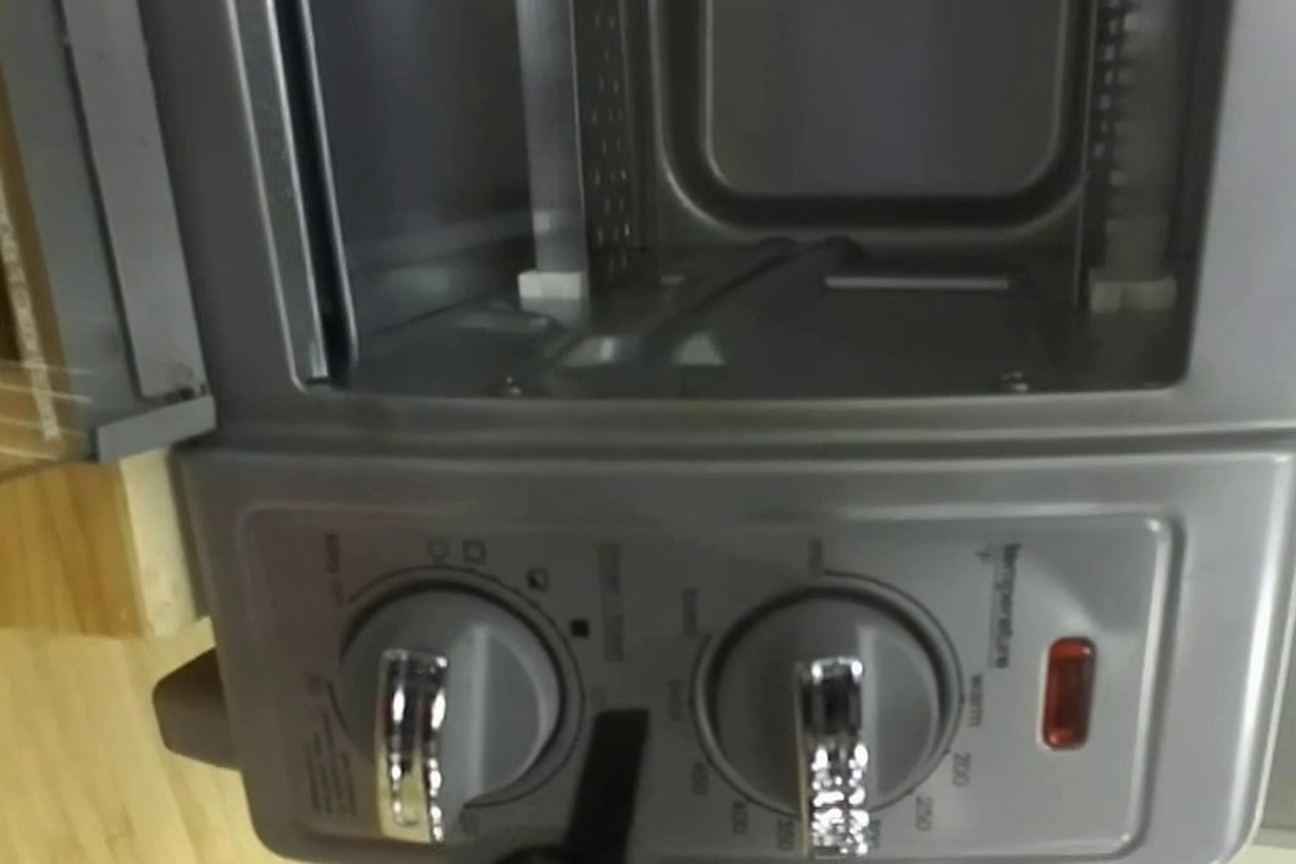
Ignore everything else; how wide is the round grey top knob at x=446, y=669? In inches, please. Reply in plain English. To grasp the round grey top knob at x=446, y=669, the gripper must open about 1.2 inches.
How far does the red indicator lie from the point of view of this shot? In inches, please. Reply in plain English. The red indicator appears at a camera distance of 7.5 inches.
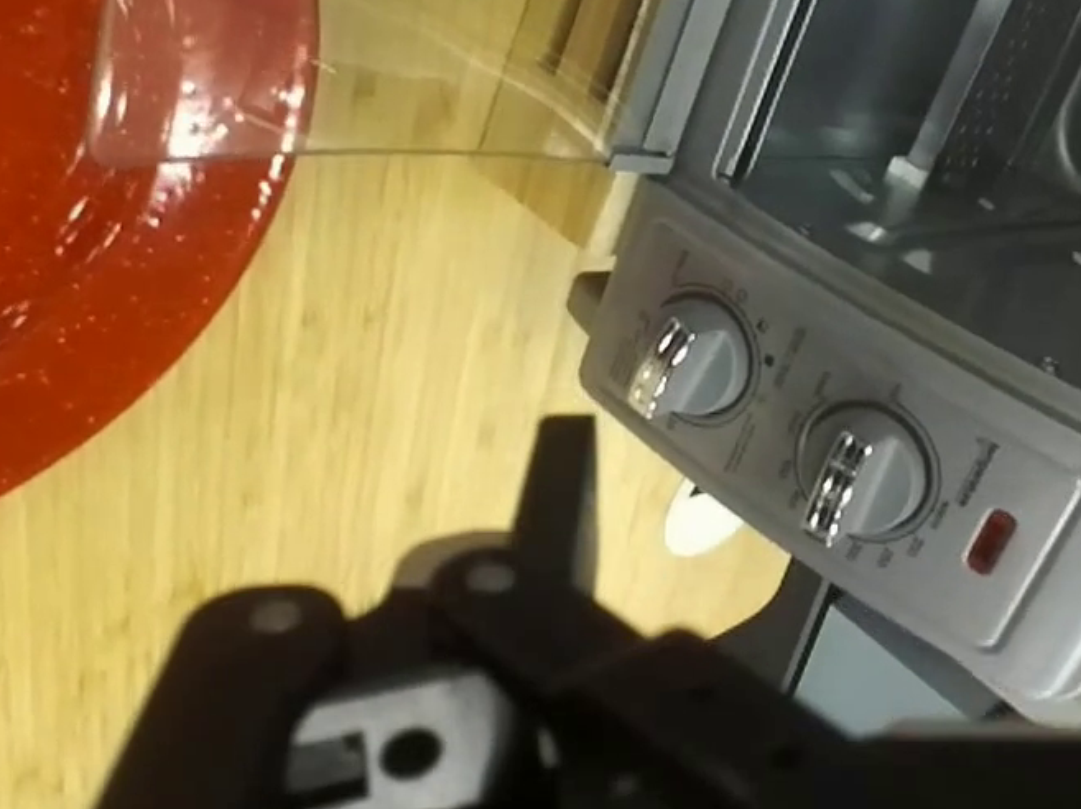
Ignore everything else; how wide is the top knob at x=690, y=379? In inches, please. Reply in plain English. To grasp the top knob at x=690, y=379, the gripper must open about 1.2 inches.
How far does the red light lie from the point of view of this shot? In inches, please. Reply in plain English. The red light appears at a camera distance of 12.6 inches.
